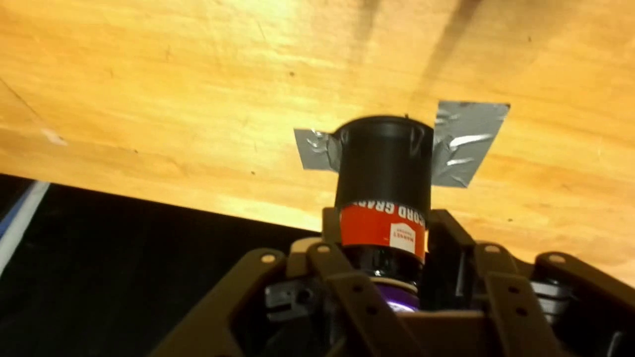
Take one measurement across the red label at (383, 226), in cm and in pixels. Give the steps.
Physical size ≈ 3.3 cm
Edge pixels: (380, 245), (388, 202)
Size in pixels = √((388 − 380)² + (245 − 202)²) = 44 px
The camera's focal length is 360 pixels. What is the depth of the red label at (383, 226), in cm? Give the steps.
Depth = focal length × physical size / size in pixels = 360 × 3.3 / 44 = 27.0 cm
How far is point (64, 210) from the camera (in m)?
0.782
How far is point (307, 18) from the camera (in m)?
0.218
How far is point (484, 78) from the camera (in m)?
0.239
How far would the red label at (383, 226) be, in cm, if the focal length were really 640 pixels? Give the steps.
Depth = focal length × physical size / size in pixels = 640 × 3.3 / 44 = 48.0 cm
